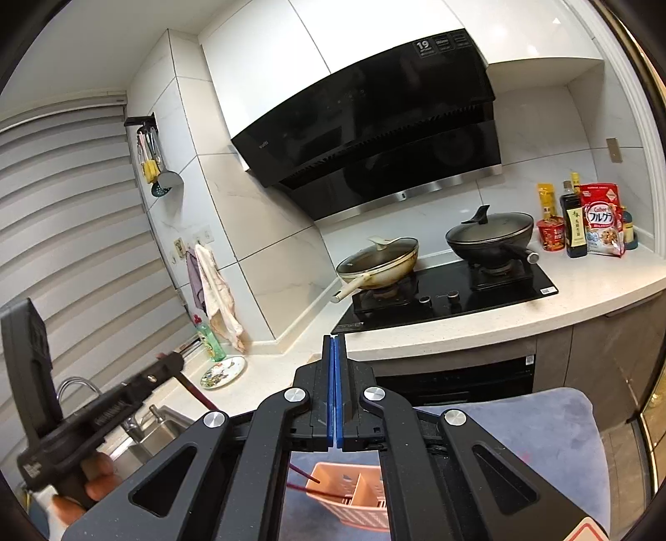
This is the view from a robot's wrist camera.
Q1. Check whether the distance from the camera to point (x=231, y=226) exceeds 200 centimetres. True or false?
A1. false

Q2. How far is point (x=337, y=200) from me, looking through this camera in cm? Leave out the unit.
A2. 108.4

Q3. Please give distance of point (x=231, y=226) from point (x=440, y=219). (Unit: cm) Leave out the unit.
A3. 84.7

